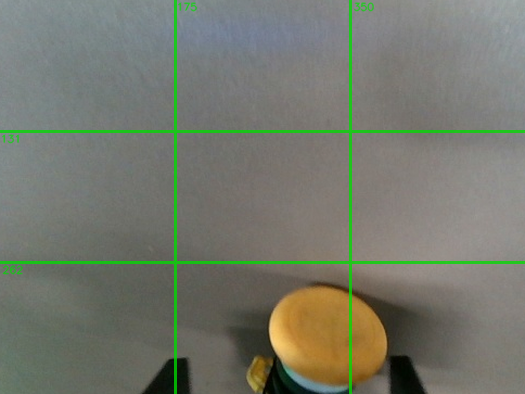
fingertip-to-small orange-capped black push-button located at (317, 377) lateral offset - Right: 1.1 centimeters.
